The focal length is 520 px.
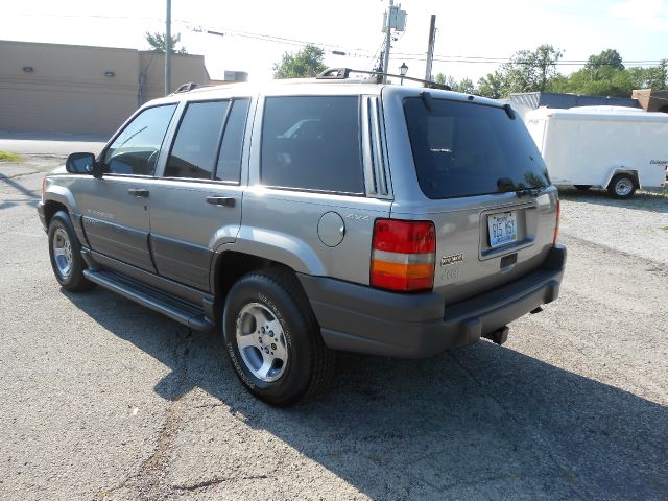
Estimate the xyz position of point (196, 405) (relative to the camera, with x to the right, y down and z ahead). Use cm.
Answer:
(-85, 96, 325)

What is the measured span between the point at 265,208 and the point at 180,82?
129ft

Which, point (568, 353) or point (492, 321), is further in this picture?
point (568, 353)

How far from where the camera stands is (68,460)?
2.70 m

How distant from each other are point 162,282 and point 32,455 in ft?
4.92

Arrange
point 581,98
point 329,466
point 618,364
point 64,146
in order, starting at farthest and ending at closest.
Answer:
point 581,98, point 64,146, point 618,364, point 329,466

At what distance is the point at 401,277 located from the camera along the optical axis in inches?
102

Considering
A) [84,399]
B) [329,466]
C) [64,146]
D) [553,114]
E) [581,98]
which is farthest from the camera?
[581,98]

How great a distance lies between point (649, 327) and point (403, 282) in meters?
3.43

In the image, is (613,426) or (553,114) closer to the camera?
(613,426)

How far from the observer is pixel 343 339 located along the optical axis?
277cm

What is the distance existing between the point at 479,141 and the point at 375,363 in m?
1.73

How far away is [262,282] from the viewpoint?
3078 mm

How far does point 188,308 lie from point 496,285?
2.14m

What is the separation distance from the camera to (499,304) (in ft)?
9.86

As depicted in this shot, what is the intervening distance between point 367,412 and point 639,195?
15324 mm

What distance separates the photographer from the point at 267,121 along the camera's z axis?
129 inches

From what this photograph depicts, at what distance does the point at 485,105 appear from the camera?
136 inches

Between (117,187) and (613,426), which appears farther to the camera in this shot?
(117,187)

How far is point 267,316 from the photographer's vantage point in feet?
10.6

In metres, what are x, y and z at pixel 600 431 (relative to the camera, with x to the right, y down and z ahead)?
(1.57, 1.06, 3.07)

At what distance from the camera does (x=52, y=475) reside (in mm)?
2586

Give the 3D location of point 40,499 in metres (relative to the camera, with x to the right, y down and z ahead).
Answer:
(-1.36, 1.15, 2.42)
